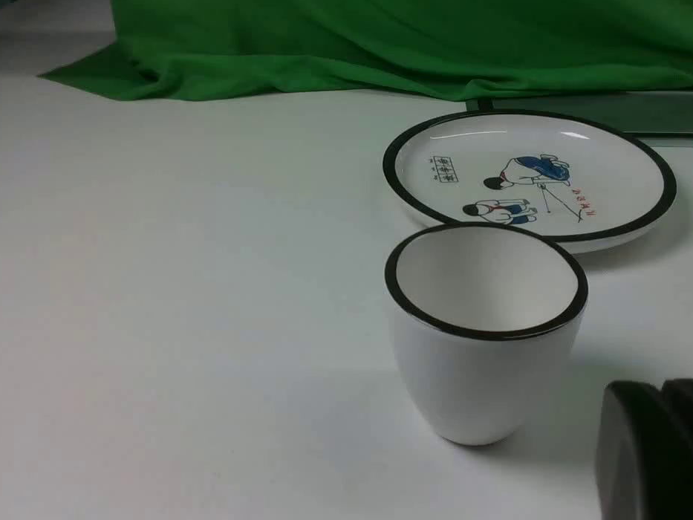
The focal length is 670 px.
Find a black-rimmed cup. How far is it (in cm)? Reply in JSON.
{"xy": [488, 288], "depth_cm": 29.5}
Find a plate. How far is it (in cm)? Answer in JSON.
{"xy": [541, 171], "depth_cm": 48.3}
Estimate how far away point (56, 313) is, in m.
0.36
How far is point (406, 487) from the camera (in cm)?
27.1
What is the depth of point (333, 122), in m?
0.57
